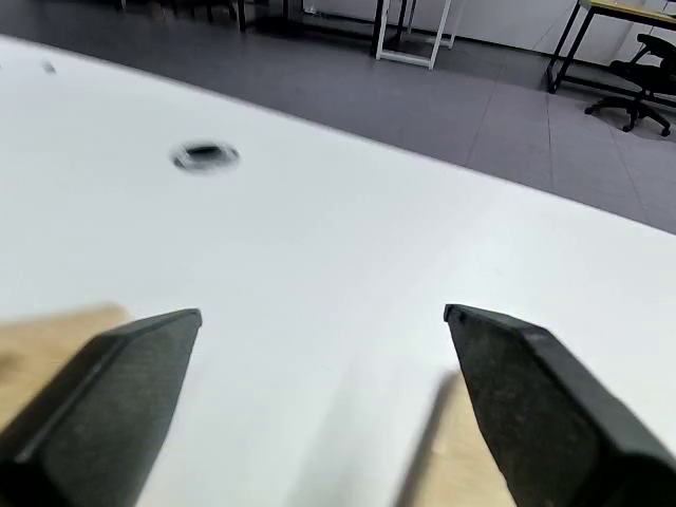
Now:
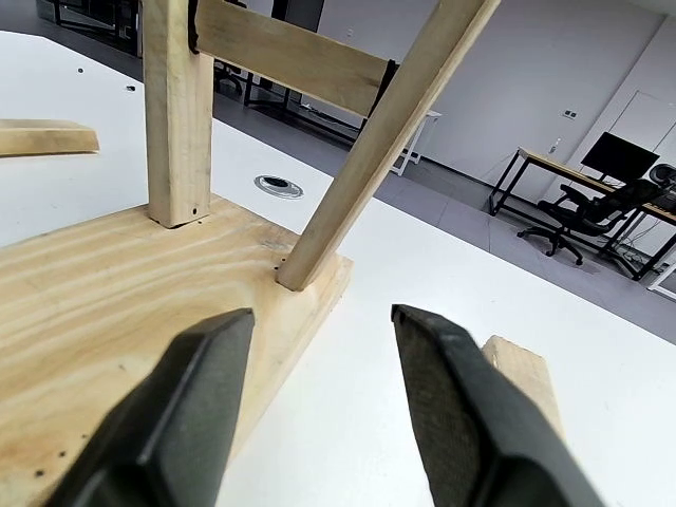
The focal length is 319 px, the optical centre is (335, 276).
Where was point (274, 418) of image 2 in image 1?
out of view
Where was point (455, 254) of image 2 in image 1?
[456, 205]
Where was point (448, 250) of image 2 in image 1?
[446, 202]
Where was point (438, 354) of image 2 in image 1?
on the gripper
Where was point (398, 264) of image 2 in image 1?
[371, 244]
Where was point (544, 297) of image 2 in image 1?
[583, 245]
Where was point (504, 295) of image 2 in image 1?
[521, 256]
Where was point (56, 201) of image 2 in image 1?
out of view
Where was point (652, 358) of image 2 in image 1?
out of view
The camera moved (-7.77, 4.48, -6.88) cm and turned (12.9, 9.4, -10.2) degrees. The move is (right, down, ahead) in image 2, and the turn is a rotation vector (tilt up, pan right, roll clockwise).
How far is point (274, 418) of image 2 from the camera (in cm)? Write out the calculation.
In image 1: out of view, so can't triangulate
Estimated depth: about 15.7 cm
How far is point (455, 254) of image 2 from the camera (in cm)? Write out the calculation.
In image 1: (456, 205)
Lens distortion: small
Without the rotation = (456, 205) rotated by (-12.9, -9.4, 10.2) degrees = (401, 296)
Disparity in x = 401 - 455 = -54 px
Pixels from centre = 401 - 335 = 66 px
Depth = (focal length * move right - pixels from centre * move ahead) / disparity = (319 * (-7.77) - 66 * (-6.88)) / (-54) = (-2478.63 - (-454.08)) / (-54) = -2024.55 / (-54) = 37.5 cm
